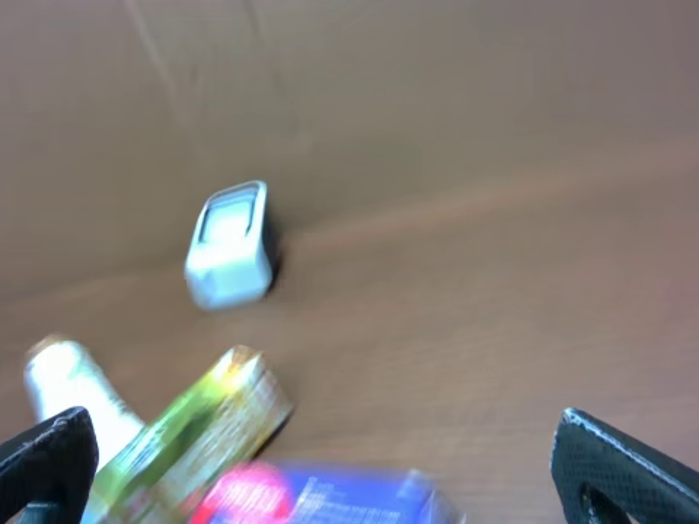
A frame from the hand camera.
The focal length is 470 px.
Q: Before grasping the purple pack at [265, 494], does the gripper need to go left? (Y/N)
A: Y.
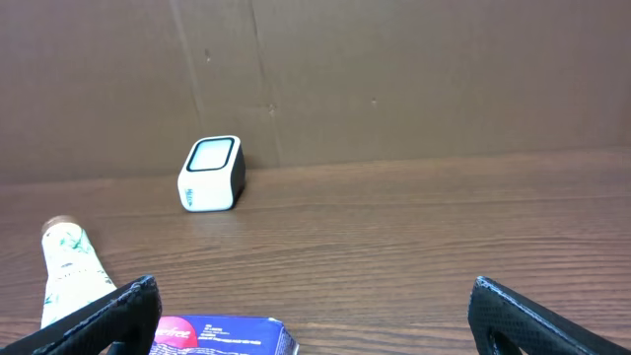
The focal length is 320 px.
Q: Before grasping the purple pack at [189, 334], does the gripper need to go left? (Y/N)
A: Y.
